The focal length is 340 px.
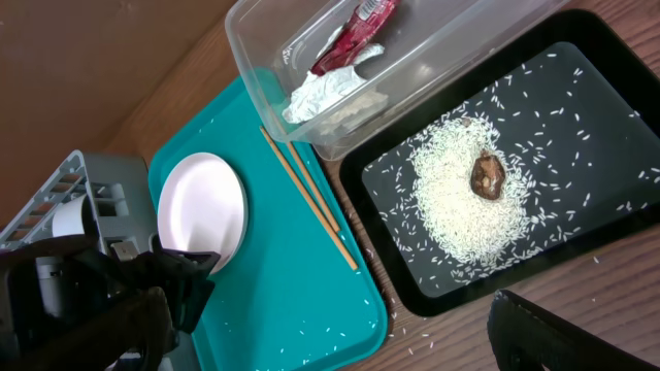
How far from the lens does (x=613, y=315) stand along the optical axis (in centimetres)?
28.0

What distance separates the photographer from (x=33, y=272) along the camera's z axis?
0.25 meters

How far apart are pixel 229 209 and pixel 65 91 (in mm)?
337

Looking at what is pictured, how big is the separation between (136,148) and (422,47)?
0.55 meters

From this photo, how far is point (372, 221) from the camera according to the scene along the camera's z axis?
1.265 feet

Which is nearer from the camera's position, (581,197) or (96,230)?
(581,197)

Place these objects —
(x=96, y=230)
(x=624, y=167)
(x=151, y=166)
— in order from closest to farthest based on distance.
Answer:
(x=624, y=167), (x=96, y=230), (x=151, y=166)

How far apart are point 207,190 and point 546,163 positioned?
44.2 cm

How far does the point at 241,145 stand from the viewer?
0.50 metres

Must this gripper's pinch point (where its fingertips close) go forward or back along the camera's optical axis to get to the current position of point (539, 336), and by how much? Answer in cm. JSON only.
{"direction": "back", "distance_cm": 2.2}

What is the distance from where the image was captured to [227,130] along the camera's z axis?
512 millimetres

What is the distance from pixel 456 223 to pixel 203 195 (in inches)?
14.61

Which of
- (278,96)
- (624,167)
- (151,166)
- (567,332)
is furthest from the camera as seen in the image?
(151,166)

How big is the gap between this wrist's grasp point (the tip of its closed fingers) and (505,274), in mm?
286

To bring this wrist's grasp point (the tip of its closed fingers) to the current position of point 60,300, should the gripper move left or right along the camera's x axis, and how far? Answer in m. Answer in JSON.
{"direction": "left", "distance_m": 0.208}

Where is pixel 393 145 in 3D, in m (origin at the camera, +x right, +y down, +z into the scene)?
(0.076, -0.044, 0.385)

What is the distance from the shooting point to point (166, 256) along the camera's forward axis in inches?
14.61

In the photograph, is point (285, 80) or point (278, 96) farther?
point (285, 80)

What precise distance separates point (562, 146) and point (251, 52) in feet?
1.12

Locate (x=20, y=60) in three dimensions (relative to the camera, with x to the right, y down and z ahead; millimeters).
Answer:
(-427, -172, 462)

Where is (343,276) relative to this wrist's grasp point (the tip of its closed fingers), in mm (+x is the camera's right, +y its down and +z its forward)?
(20, 76, 304)

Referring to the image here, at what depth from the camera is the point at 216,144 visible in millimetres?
521

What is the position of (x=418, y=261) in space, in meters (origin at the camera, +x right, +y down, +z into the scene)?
(0.098, 0.083, 0.360)

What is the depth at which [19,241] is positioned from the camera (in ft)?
2.19

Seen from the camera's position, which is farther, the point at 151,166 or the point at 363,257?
the point at 151,166

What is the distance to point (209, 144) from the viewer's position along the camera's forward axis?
1.732 ft

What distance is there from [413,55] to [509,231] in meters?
0.19
